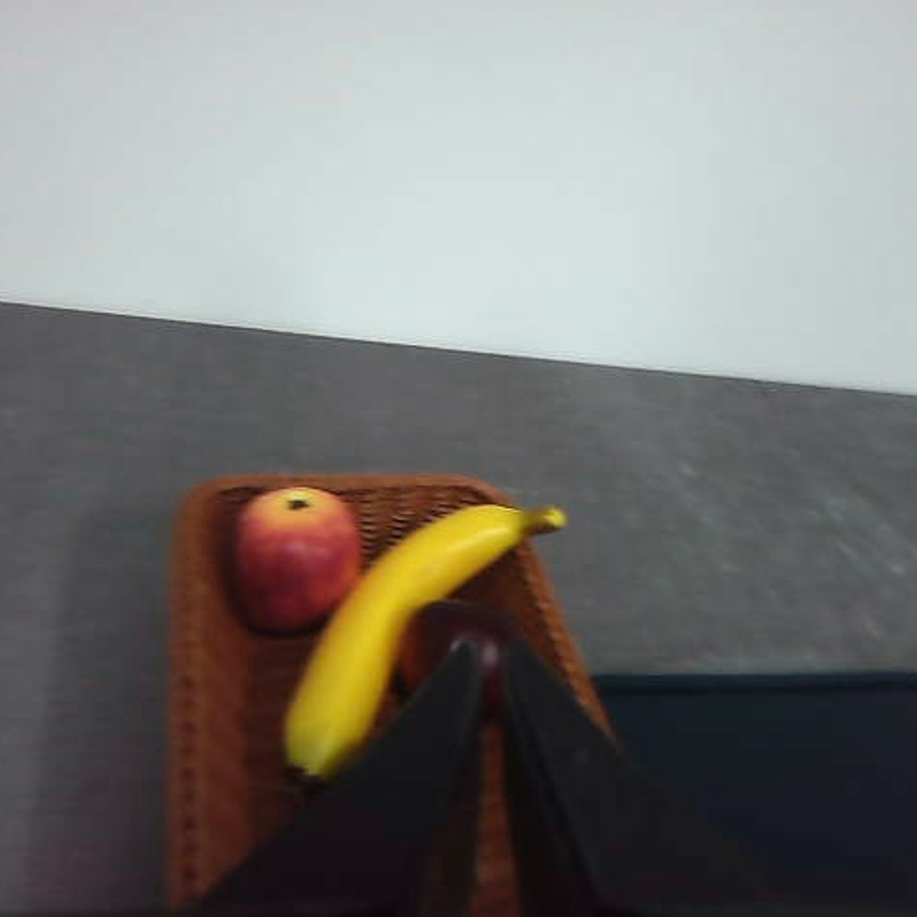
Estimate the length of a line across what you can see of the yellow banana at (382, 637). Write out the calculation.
Real size ≈ 17.6 cm
Edge pixels: (284, 746), (502, 506)
Size in pixels = √((502 − 284)² + (746 − 506)²) = 324 px
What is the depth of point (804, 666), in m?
0.576
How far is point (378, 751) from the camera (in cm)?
9.1
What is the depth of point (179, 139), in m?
0.652
